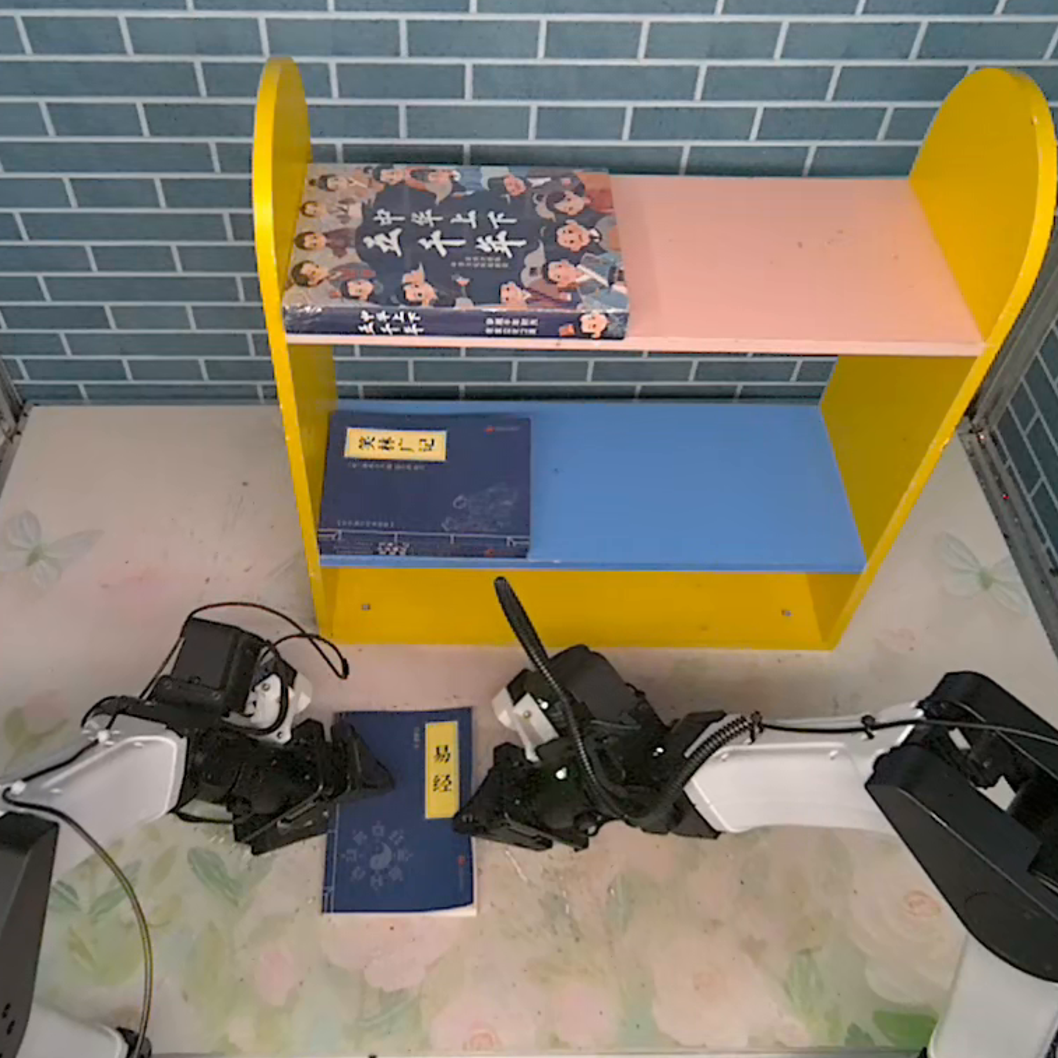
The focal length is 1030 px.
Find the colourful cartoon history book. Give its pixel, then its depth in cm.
(380, 250), 73.6 cm
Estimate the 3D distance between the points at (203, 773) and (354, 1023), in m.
0.27
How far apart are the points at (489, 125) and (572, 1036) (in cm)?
81.2
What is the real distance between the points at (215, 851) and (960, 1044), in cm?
58.4
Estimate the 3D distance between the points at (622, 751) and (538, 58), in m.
0.63
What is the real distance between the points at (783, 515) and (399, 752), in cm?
41.9
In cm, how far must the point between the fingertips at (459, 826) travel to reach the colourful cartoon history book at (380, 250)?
49.3
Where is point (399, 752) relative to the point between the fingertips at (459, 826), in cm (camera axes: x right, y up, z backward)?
-5.6, 5.0, -6.0
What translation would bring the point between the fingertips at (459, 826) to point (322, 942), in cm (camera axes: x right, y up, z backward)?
-11.3, -8.2, 4.5
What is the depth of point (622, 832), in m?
0.90
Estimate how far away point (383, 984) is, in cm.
82.5
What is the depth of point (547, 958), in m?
0.84
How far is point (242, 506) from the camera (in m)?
1.16
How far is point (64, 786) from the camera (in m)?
0.54
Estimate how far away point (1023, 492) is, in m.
1.22
